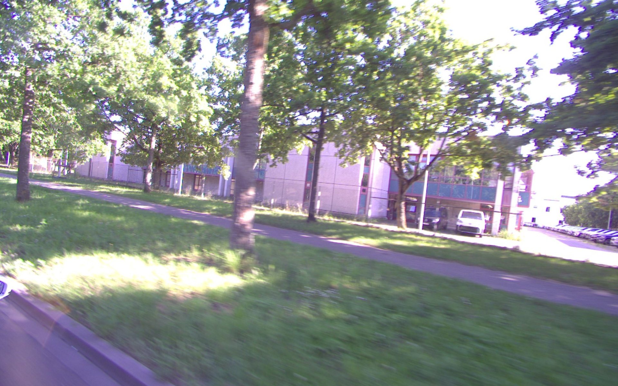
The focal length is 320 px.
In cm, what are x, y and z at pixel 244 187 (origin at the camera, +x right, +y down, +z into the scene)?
(-107, -23, 511)

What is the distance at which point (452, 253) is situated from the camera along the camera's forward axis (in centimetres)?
986

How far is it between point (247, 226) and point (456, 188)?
26948 mm

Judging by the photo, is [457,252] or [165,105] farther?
[165,105]

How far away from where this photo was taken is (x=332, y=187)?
28872 millimetres

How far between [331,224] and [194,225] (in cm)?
621

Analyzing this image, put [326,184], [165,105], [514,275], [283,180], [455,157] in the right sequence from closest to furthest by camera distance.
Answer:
1. [514,275]
2. [455,157]
3. [165,105]
4. [326,184]
5. [283,180]

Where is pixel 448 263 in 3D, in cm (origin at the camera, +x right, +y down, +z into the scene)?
(366, 158, 840)

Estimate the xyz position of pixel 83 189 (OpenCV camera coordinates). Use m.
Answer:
(-13.57, -0.71, 18.97)

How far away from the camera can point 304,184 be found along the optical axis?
30.6 m

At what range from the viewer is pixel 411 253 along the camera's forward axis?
910 cm

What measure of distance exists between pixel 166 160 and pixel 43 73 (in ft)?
49.1

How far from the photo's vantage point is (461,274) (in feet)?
23.2

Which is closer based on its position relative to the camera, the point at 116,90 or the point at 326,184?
the point at 116,90

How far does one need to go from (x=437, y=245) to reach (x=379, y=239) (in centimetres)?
214

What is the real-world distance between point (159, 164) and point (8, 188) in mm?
12001

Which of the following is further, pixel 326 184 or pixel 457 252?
pixel 326 184

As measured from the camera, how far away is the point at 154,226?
27.5 feet

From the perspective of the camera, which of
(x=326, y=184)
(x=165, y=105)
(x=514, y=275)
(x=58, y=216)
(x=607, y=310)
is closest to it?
(x=607, y=310)

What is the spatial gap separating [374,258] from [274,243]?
8.21ft

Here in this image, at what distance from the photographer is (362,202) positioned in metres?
28.0

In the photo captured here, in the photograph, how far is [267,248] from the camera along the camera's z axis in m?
6.91

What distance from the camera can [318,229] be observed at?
11824 millimetres
